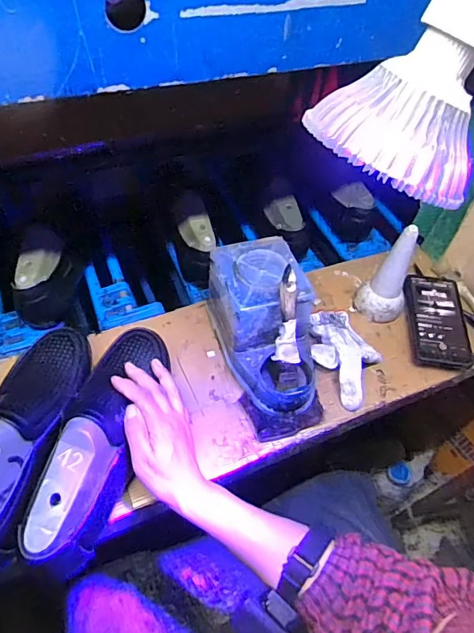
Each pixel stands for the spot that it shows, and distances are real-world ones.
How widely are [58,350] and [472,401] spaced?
887 millimetres

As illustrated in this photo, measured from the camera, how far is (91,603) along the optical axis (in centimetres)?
54.9

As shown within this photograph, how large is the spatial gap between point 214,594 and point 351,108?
650 mm

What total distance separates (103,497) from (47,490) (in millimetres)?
59

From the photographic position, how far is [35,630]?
3.277 ft

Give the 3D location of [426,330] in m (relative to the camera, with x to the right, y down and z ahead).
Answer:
(0.263, 0.019, 0.636)

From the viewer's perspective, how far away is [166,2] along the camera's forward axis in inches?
12.60

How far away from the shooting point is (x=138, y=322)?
2.064 ft

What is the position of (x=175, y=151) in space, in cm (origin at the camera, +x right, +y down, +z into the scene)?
(-11.7, -31.5, 87.3)

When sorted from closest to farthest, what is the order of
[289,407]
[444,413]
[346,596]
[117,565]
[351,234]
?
1. [346,596]
2. [289,407]
3. [117,565]
4. [351,234]
5. [444,413]

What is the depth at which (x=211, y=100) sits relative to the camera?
0.826 m

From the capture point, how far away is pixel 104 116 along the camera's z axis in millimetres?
852

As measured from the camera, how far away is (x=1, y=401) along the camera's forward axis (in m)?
0.467

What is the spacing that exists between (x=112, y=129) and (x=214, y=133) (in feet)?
0.632

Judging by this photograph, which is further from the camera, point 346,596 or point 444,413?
point 444,413

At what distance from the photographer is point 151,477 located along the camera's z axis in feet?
1.463

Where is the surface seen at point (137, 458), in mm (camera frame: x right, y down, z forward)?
(-98, 140, 451)

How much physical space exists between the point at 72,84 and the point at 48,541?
362mm

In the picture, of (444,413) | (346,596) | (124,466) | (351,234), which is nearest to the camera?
(346,596)

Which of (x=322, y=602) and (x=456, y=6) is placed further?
(x=322, y=602)

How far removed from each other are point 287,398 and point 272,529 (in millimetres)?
144

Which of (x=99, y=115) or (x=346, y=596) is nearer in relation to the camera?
(x=346, y=596)

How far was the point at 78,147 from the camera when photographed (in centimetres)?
87.0
